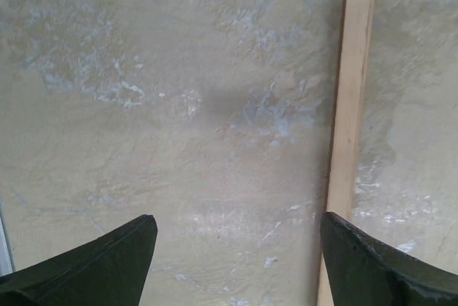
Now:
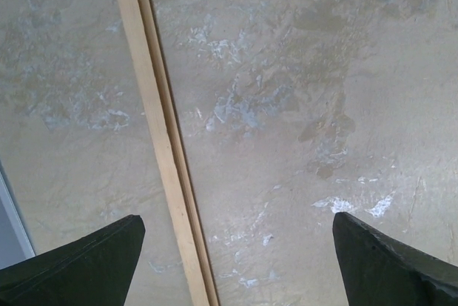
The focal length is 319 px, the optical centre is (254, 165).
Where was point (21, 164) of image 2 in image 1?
[5, 122]
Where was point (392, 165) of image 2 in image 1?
[424, 209]
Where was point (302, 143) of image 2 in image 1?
[333, 165]
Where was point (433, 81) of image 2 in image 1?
out of view
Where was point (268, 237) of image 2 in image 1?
[272, 259]
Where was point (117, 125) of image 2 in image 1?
[128, 101]
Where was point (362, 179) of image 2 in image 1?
[388, 217]
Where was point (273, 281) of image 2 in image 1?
out of view
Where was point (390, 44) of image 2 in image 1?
[456, 77]
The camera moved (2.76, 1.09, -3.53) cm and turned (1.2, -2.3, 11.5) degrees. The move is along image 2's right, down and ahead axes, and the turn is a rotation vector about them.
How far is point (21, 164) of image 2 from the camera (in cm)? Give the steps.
Match in image 1: (5, 122)
Lens distortion: small
With the camera's turn undone = (5, 122) rotated by (-1.2, 2.3, -11.5) degrees = (22, 178)
Disparity in y = 178 − 164 = 14 px
Pixels from centre = 178 − 165 = 13 px
Depth = (focal length × move down − pixels from centre × move ahead) ÷ disparity = (319 × 1.09 − 13 × (-3.53)) ÷ 14 = (347.71 − (-45.89)) ÷ 14 = 393.6 ÷ 14 = 28.1 cm
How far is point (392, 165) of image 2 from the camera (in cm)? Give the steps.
Match in image 1: (424, 209)
Lens distortion: small
With the camera's turn undone = (424, 209) rotated by (-1.2, 2.3, -11.5) degrees = (447, 180)
Disparity in x = 447 − 392 = 55 px
Pixels from centre = 447 − 254 = 193 px
Depth = (focal length × move right − pixels from centre × move ahead) ÷ disparity = (319 × 2.76 − 193 × (-3.53)) ÷ 55 = (880.44 − (-681.29)) ÷ 55 = 1561.73 ÷ 55 = 28.4 cm
